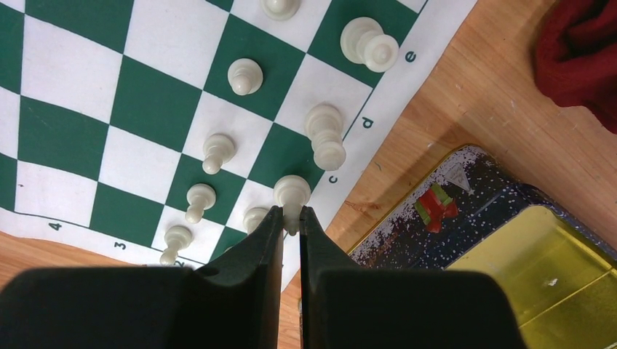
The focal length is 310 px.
Query: For the point at 353,179 and the point at 56,34, how much farther from the camera is the first (centimeters)? Tell me briefly.
Result: 4.6 centimetres behind.
Query: Compute the depth of the point at 68,250 in camera coordinates. (in centimeters) Tell me briefly.
Result: 19.7 centimetres.
Query: What's the 3D distance the point at 209,39 to the point at 68,250 (centimeters)? Tell me briefly.
Result: ~16.4 centimetres
Query: From where this photo was taken, how far away is the point at 588,92 (centimeters)? Tell me briefly.
Result: About 14.6 centimetres from the camera.
